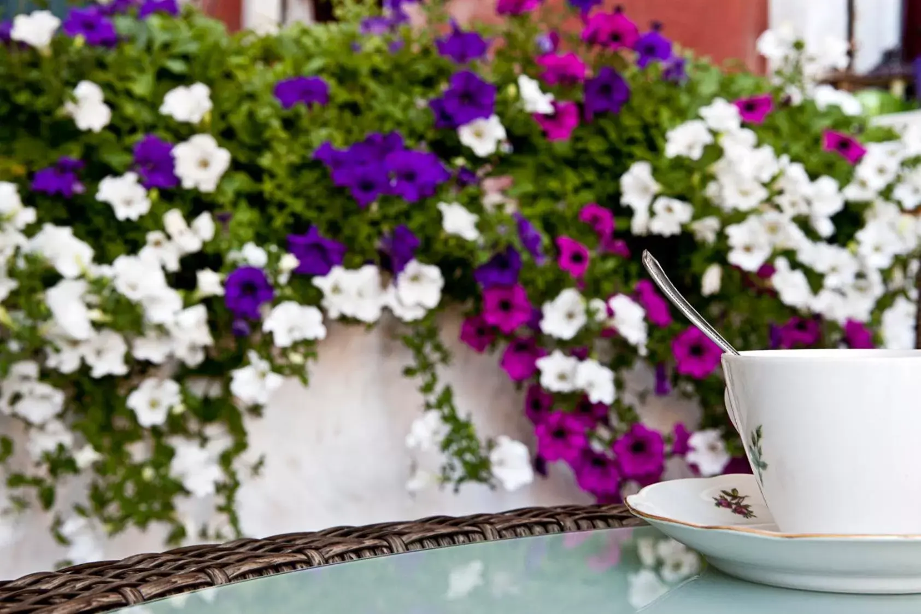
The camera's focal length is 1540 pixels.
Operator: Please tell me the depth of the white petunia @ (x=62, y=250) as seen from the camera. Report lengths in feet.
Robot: About 5.0 feet.
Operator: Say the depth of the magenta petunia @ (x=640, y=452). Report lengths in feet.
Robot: About 5.4 feet.
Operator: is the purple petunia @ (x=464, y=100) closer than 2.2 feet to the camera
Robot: No.
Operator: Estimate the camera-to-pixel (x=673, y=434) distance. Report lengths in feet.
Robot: About 5.6 feet.
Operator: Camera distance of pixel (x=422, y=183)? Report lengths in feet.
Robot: About 5.1 feet.
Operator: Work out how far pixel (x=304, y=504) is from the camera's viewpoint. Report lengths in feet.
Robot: About 5.4 feet.
